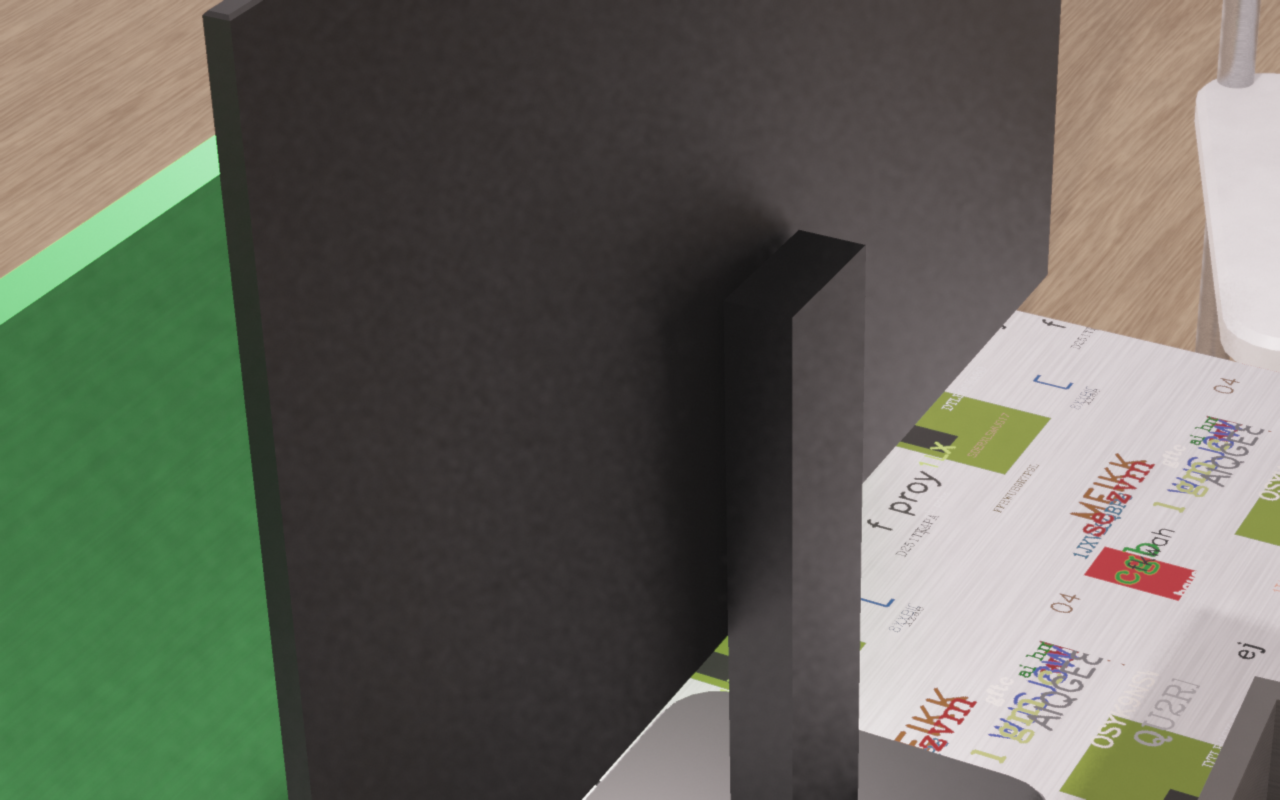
How far are pixel column 183, row 45 and pixel column 872, row 785 from each other, in centimetres? A rough figure will do. Don't use digits.
Answer: two hundred forty-seven centimetres
How far is pixel column 184, row 415 from where the picture was taken, in centimetres? A rough figure will do. Don't use digits.
Answer: one hundred seven centimetres
Estimate the camera's range to pixel column 183, row 45. In centimetres, please. A rough figure will do. Don't use digits.
Answer: three hundred fifty centimetres
Checking: how far is pixel column 1235, row 411 from my camera right now, in centimetres? A rough figure will do. Don't use digits.
Answer: one hundred forty-four centimetres
What distance separates pixel column 710, row 581 from pixel column 184, row 415, in centimetres? A rough figure will do. Don't use digits.
Answer: twenty centimetres
Which is further off, pixel column 872, row 785 or pixel column 710, row 581?
Answer: pixel column 872, row 785
